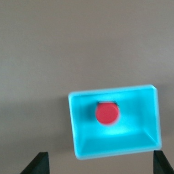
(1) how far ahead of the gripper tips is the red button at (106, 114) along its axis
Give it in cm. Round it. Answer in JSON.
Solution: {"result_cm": 12}
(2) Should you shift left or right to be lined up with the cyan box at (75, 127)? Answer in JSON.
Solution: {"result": "left"}
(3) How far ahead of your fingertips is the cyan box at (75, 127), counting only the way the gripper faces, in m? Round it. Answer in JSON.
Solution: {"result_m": 0.13}
